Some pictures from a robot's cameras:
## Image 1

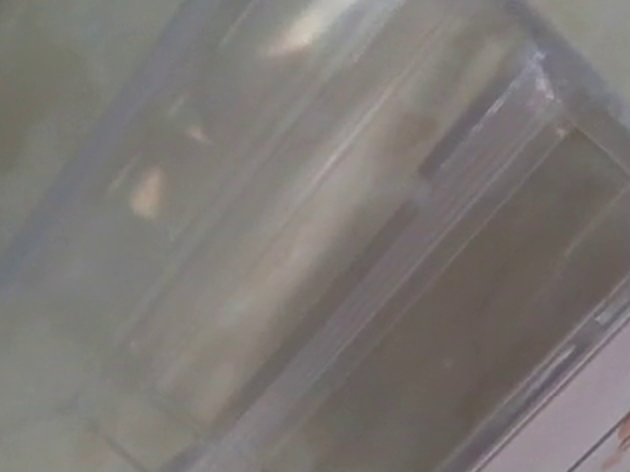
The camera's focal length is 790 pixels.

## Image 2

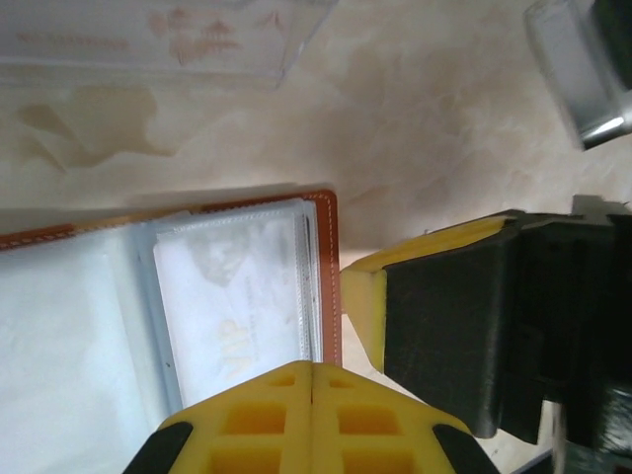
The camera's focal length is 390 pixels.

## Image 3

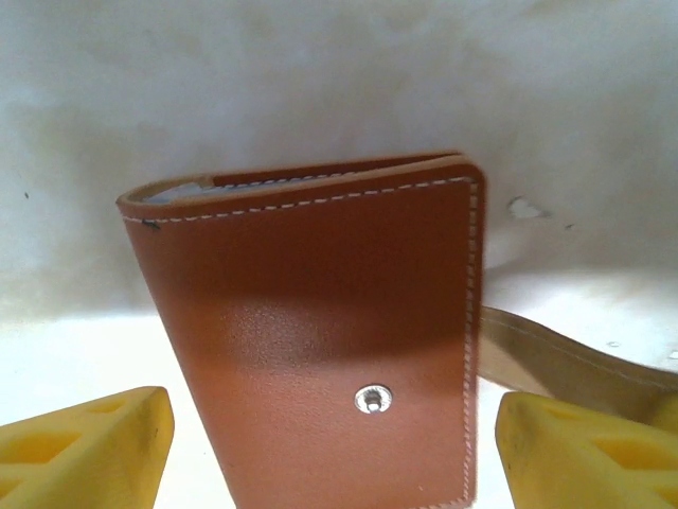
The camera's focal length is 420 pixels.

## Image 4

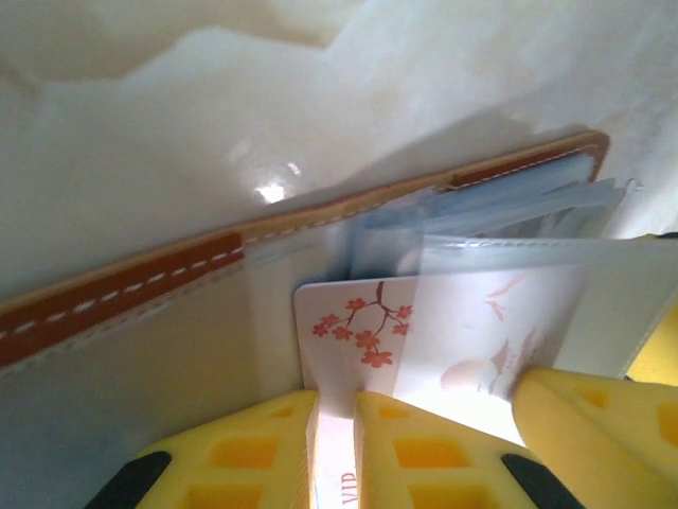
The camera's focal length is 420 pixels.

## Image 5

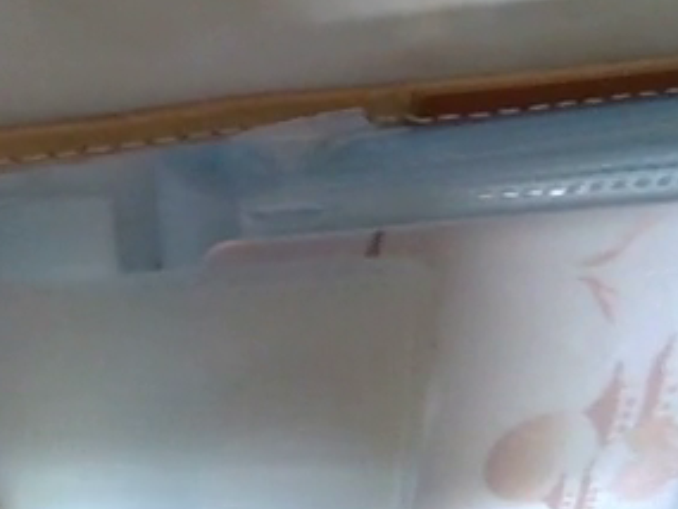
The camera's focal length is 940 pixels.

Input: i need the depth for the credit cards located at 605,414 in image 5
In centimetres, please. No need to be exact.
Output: 12
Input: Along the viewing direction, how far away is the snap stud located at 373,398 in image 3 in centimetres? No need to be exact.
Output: 10
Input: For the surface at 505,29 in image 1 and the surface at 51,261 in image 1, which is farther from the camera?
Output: surface at 51,261 in image 1
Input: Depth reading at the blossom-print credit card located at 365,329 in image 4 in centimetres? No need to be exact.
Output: 8
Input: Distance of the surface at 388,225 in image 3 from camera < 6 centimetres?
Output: No
